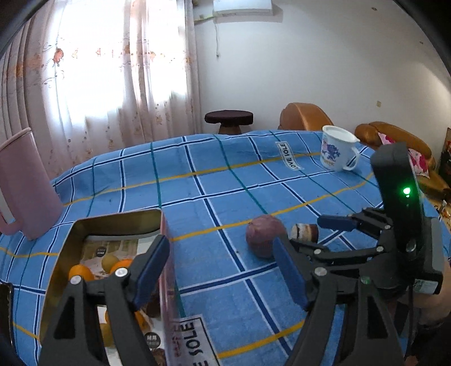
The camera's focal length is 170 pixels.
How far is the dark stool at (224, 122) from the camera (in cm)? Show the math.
Physical size ≈ 57.1 cm
Edges: (205, 122), (253, 122)
Size in pixels = 253 − 205 = 48 px
Depth = focal length × physical size ÷ size in pixels = 170 × 57.1 ÷ 48 = 202.2 cm
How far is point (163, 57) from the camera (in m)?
1.286
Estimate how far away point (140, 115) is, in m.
1.196
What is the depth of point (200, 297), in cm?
15.4
